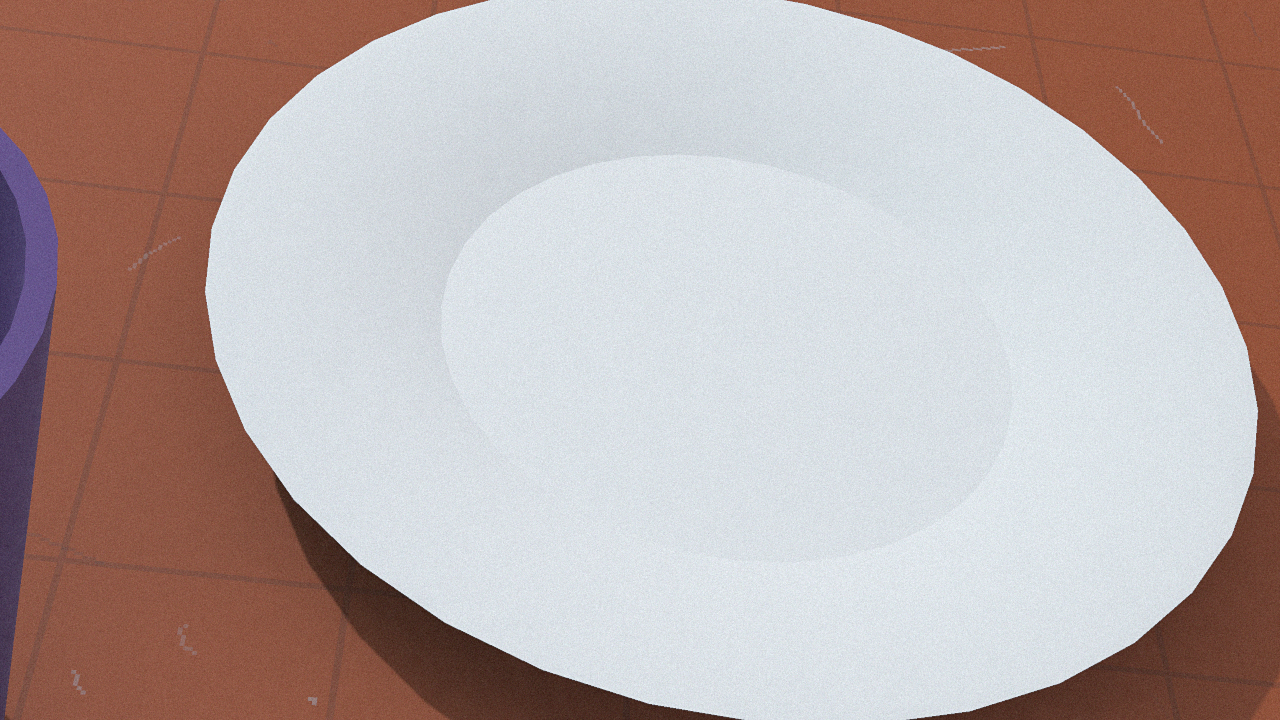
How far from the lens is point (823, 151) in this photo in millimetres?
359

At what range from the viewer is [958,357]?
12.99 inches

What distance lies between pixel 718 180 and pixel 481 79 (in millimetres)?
44

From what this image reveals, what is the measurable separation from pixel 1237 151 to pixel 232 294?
197 millimetres

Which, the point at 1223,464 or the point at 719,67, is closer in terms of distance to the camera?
the point at 1223,464

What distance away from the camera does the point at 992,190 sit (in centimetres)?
35.2

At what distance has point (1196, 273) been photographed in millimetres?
337

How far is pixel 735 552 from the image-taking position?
29.3cm

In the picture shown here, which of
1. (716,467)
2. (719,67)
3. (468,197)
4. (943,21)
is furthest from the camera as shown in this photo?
(943,21)

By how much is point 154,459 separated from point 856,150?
13.5 cm

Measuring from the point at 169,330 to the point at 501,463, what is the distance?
2.28 inches

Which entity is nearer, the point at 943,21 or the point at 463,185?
the point at 463,185

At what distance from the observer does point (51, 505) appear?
0.286 m

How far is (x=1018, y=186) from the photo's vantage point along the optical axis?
1.157ft

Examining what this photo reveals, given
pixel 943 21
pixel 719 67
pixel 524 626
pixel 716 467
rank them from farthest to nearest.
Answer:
pixel 943 21 → pixel 719 67 → pixel 716 467 → pixel 524 626

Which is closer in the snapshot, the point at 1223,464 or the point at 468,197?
the point at 1223,464

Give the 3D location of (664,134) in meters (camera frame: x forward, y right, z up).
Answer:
(0.357, 0.004, 0.039)

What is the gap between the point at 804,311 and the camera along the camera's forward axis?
332 millimetres

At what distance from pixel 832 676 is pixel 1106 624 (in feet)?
0.134

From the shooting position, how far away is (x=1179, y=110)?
39.6 cm

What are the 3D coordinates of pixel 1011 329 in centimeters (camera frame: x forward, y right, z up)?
(33.5, 6.1, 0.5)

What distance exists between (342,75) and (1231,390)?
0.152 meters

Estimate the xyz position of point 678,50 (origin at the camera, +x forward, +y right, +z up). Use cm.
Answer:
(36.5, 0.7, 5.5)
